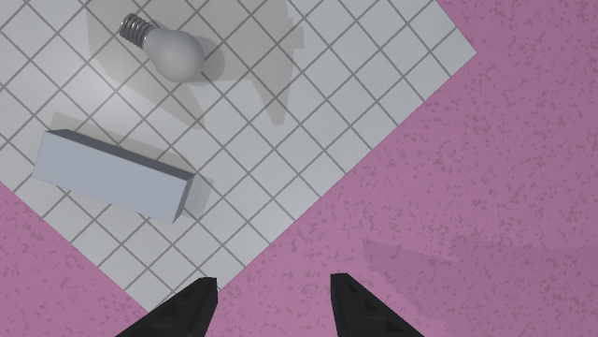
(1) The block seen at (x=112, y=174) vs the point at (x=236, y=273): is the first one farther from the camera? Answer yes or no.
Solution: No.
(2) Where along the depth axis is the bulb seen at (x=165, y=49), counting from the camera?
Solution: 0.226 metres.
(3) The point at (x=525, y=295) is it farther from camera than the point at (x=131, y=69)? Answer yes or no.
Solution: Yes.
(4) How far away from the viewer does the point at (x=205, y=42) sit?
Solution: 0.257 metres.
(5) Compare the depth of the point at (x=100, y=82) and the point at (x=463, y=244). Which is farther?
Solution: The point at (x=463, y=244).
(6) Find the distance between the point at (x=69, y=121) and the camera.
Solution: 0.259 metres.
